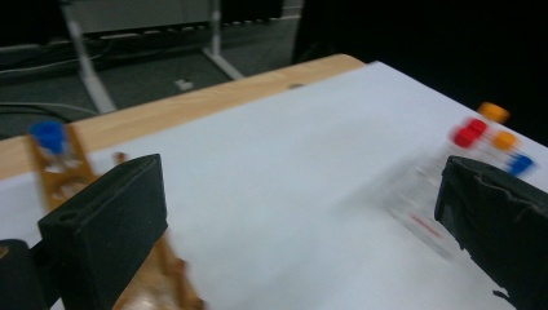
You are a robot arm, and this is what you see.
Between point (476, 133) and point (173, 155), the one more in the foreground is point (476, 133).
The z-distance from the camera to point (204, 63) is 179.8 cm.
Of point (25, 82) and point (353, 134), the camera is closer to point (353, 134).
From the lens, point (350, 160) is about 39.6 cm away.
The depth of point (82, 93) is 141.3 cm.
